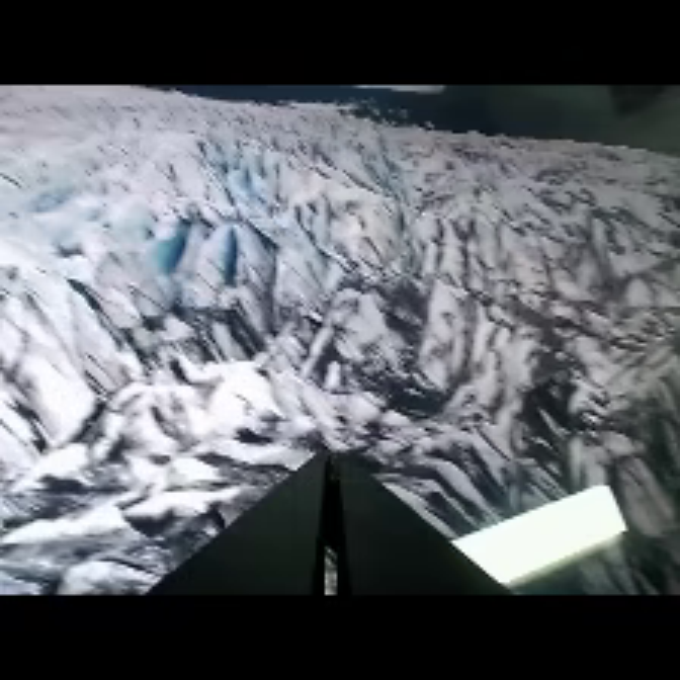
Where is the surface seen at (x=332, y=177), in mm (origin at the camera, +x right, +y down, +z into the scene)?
(13, -163, 678)

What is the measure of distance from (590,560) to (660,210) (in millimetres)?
468

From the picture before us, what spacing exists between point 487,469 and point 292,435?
19.7 cm

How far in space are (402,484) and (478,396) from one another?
0.414ft

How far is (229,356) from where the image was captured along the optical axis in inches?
22.71

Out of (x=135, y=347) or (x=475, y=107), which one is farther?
(x=475, y=107)

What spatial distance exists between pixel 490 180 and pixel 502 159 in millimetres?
37

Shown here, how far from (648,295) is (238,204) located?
0.51 meters

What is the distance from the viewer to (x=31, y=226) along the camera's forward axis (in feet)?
1.74

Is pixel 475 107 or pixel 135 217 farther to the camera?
pixel 475 107

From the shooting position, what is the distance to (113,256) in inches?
21.86

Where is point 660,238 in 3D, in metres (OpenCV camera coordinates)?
(0.419, -0.140, 0.893)

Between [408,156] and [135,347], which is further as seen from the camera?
[408,156]

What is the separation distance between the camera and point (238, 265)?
0.60 m

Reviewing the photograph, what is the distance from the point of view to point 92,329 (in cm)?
53.2

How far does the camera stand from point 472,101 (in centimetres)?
79.4

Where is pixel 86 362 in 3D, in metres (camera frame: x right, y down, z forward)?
(-0.166, 0.007, 0.523)

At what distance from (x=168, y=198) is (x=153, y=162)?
0.03 m

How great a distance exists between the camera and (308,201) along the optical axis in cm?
65.7

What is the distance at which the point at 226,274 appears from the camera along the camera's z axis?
59.7cm

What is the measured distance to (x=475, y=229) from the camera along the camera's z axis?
745mm
